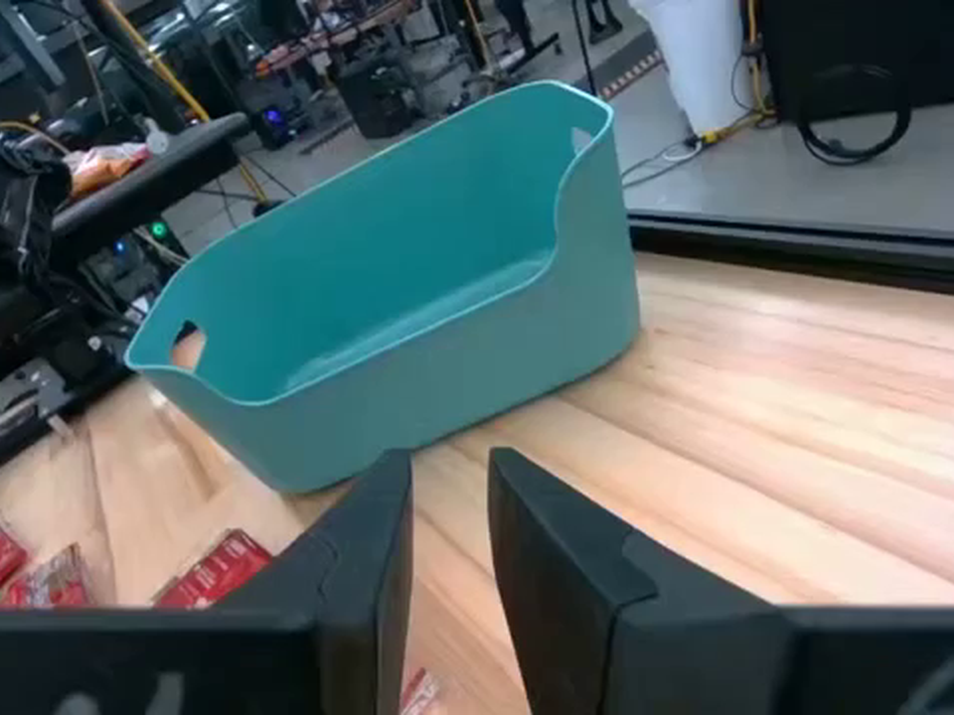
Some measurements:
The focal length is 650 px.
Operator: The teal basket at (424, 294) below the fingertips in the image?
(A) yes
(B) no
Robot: B
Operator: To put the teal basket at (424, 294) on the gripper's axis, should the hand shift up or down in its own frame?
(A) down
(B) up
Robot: A
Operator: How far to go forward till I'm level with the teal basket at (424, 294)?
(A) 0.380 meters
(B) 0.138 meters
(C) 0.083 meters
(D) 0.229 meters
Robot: A
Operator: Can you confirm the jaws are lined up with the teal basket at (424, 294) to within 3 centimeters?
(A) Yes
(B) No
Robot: B
